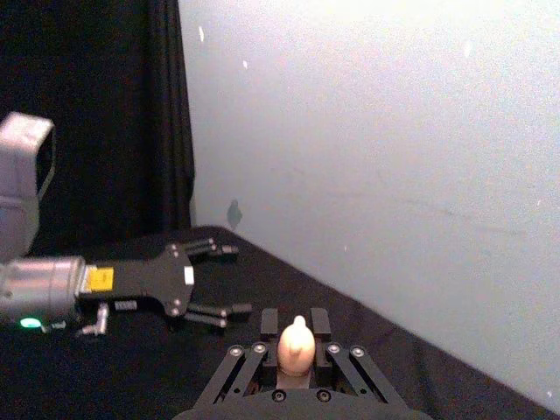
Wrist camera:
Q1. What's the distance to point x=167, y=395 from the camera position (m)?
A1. about 0.358 metres

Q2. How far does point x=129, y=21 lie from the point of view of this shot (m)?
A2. about 0.805 metres

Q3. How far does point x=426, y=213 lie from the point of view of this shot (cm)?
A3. about 43.2 centimetres

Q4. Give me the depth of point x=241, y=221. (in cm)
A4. about 78.3 centimetres

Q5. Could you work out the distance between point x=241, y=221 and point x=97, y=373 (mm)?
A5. about 446 millimetres

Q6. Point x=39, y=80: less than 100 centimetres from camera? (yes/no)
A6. yes

